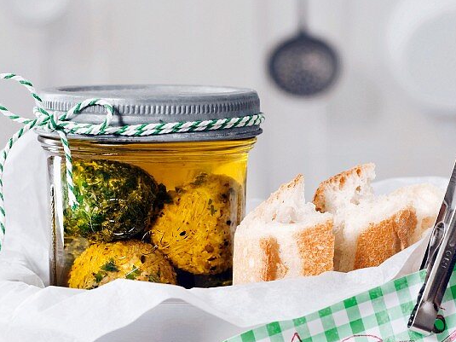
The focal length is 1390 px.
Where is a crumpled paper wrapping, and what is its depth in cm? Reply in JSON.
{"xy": [60, 318], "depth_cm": 53.8}
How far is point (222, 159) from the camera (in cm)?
57.9
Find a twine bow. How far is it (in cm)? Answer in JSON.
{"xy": [72, 127], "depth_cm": 55.9}
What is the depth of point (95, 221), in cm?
56.4
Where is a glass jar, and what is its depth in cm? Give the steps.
Pixel: (147, 186)
Edge pixels: (52, 284), (245, 89)
Size in the image = sqrt((245 - 52)^2 + (284 - 89)^2) = 274 px
Actual size ≈ 11.2 cm
Distance = focal length * actual size / size in the image = 1390 * 11.2 / 274 = 56.8 cm
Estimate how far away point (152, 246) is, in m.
0.57
